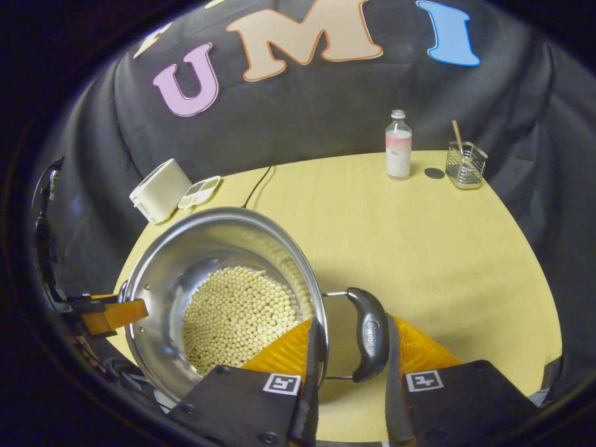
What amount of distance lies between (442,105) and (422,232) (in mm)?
453

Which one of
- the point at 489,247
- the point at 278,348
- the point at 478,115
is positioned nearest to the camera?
the point at 278,348

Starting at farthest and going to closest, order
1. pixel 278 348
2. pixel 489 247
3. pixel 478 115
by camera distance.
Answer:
pixel 478 115
pixel 489 247
pixel 278 348

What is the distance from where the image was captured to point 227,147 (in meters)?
0.668

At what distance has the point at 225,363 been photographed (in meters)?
0.185

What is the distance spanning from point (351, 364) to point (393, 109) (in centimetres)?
67.3

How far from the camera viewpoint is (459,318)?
212mm

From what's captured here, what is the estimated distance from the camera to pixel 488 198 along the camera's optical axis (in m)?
0.344

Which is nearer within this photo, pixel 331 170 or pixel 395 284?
pixel 395 284

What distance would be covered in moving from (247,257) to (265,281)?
3.9 centimetres

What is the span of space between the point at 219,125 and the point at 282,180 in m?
0.315

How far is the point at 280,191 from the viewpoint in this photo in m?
0.576

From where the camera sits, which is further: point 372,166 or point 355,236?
point 372,166

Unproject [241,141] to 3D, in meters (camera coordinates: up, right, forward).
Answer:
(0.304, -0.201, 0.643)

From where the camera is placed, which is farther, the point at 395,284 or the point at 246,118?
the point at 246,118

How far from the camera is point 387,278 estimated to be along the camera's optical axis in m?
0.306

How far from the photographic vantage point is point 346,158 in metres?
0.619

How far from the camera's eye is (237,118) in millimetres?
574

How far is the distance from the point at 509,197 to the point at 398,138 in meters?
0.616

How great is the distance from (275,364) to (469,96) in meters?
0.748

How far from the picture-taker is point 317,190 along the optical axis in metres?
0.534

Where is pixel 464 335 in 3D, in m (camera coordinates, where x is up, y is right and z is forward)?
(-0.185, 0.227, 0.189)

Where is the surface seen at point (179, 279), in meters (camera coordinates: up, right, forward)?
(-0.087, -0.179, 0.265)
